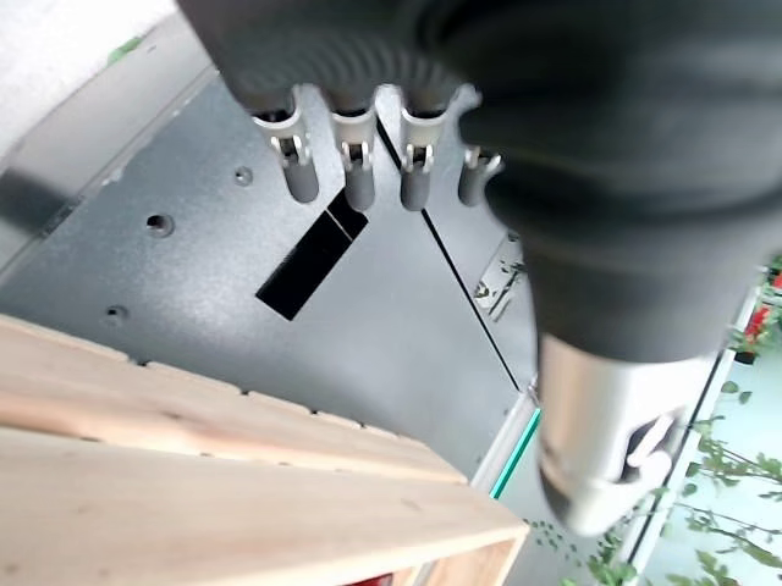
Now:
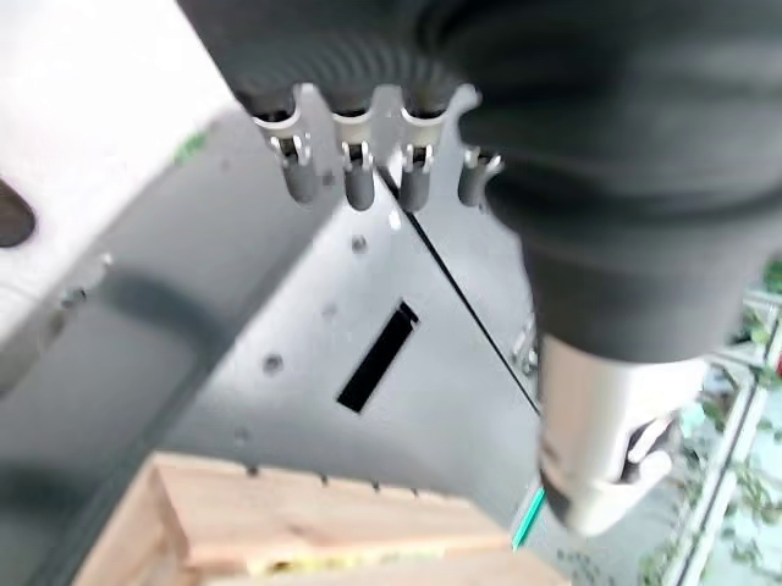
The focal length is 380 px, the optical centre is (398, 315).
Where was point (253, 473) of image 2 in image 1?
[140, 364]
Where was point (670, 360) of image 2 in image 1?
on the gripper
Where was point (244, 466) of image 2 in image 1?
[128, 356]
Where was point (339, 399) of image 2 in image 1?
[259, 295]
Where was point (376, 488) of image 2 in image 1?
[314, 413]
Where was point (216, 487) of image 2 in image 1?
[68, 359]
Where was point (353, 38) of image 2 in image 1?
on the gripper
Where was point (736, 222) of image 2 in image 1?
on the gripper
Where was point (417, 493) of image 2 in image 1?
[364, 426]
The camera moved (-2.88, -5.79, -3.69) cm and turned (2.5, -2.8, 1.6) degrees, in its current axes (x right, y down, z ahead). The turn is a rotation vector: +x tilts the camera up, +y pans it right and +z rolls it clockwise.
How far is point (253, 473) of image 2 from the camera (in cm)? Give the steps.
In image 1: (140, 364)
Lens distortion: small
With the camera's turn undone = (140, 364) rotated by (-2.5, 2.8, -1.6) degrees = (166, 386)
Disparity in x = 166 - 253 = -87 px
Pixels from centre = 166 - 398 = -232 px
Depth = (focal length * move right - pixels from centre * move ahead) / disparity = (380 * (-2.88) - (-232) * (-3.69)) / (-87) = (-1094.4 - 856.08) / (-87) = -1950.48 / (-87) = 22.4 cm
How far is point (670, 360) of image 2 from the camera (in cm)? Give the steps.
In image 1: it moves with the camera, so can't triangulate
Depth by eye: about 6.0 cm
